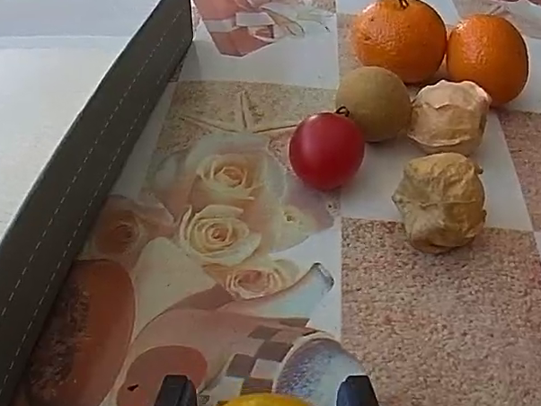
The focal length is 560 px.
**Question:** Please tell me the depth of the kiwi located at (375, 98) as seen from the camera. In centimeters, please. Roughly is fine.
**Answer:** 17 centimetres

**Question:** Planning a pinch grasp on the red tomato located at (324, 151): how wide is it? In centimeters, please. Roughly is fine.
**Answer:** 2 centimetres

